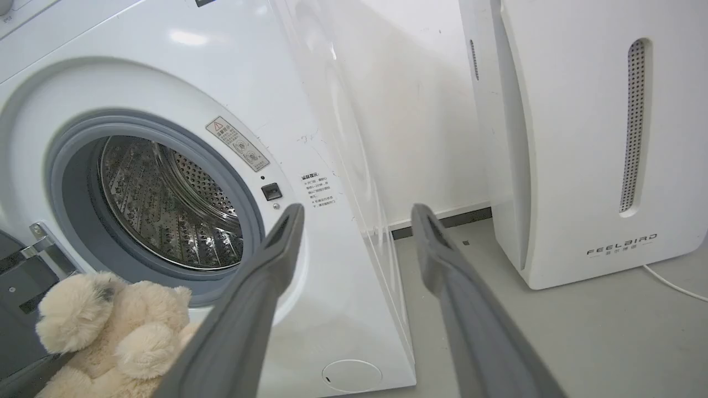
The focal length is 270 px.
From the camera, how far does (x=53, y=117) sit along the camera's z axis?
0.34m

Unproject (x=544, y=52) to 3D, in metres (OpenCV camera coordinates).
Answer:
(0.287, -0.217, 0.399)

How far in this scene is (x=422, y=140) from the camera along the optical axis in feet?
2.74

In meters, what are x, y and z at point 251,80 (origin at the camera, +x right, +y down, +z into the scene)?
(-0.109, -0.124, 0.289)

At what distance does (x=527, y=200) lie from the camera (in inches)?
21.70

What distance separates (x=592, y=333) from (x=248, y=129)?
0.72 m

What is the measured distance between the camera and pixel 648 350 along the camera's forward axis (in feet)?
1.49

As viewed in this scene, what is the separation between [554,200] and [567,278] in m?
0.23

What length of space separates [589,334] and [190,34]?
0.81 meters

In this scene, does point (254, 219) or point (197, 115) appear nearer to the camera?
point (197, 115)

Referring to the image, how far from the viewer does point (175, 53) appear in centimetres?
28.2

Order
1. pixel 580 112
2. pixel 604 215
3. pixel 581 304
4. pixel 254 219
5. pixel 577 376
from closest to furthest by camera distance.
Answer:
pixel 254 219 < pixel 580 112 < pixel 577 376 < pixel 604 215 < pixel 581 304

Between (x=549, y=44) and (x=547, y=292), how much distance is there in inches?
20.99

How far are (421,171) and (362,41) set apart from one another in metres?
0.42

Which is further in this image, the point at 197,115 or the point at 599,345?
the point at 599,345

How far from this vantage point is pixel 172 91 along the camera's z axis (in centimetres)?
31.3

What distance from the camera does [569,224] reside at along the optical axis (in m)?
0.53

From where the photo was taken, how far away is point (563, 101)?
0.42 metres

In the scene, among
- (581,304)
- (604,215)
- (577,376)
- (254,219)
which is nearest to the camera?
(254,219)

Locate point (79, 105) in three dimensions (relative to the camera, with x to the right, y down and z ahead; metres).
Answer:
(-0.349, -0.115, 0.329)

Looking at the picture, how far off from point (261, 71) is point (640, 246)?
0.79 meters

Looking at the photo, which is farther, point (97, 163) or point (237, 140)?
point (97, 163)

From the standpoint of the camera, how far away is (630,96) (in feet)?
1.36
